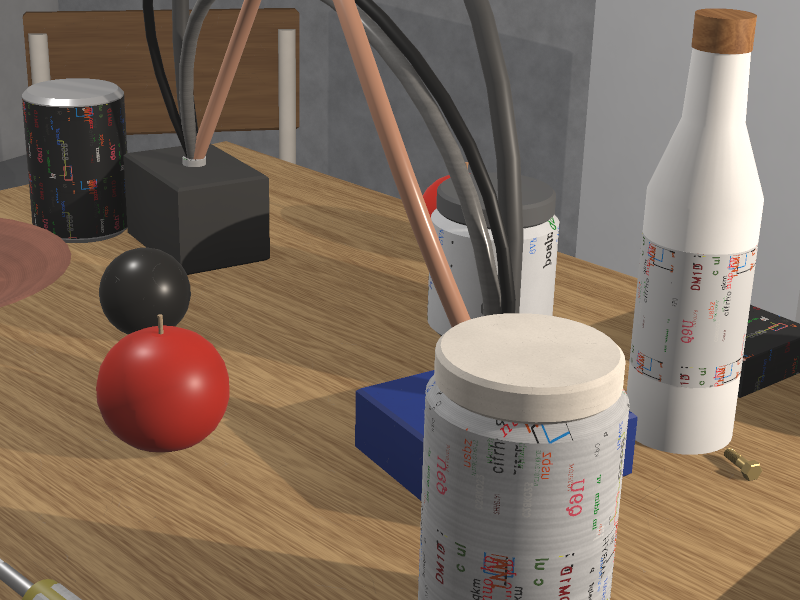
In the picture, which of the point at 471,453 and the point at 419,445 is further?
the point at 419,445

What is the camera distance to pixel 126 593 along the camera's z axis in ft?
1.937

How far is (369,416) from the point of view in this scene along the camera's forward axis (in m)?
0.696

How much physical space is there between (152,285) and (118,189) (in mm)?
212

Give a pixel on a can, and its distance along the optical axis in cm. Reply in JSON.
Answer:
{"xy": [76, 158], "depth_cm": 97.4}

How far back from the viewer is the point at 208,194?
93.3cm

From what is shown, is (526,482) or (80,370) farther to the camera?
(80,370)

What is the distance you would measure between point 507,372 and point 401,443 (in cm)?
19.2

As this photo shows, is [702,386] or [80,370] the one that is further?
[80,370]

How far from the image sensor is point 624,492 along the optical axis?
682mm

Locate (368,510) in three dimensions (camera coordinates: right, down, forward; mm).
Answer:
(-16, 104, 660)

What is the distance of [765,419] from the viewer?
30.01 inches

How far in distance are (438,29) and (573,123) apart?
0.453 metres

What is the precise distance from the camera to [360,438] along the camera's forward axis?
2.327 feet

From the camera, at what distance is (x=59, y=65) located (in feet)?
6.724

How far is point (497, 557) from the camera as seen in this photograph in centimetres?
50.2

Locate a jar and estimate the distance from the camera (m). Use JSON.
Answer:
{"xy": [522, 461], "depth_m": 0.485}

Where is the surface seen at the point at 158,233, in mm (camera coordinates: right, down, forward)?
(-174, -48, 965)

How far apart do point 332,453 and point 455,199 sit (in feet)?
0.619
